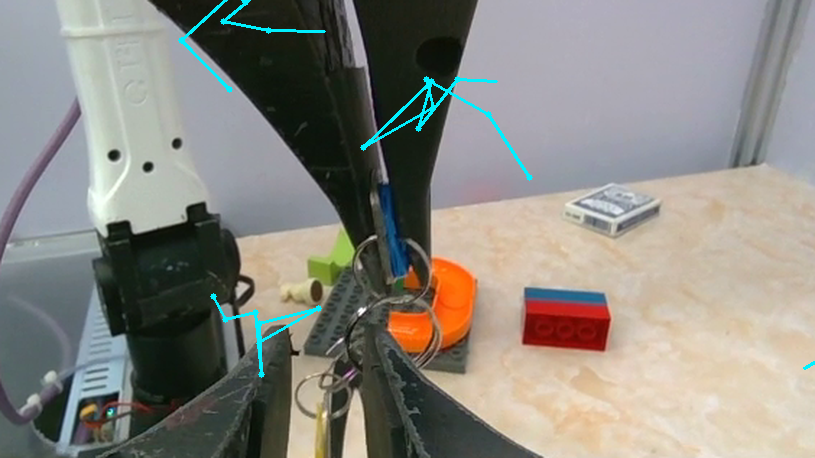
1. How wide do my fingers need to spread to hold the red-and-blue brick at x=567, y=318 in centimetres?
I'd estimate 4.6 cm.
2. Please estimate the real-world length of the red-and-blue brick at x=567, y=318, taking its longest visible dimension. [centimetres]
About 6.5 cm, I think.
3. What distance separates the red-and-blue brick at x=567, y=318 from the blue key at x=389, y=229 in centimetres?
Just about 38.7 cm.
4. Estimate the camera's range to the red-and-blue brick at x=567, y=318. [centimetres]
Looks like 48.5 cm.
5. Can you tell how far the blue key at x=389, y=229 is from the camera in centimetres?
Approximately 13.8 cm.
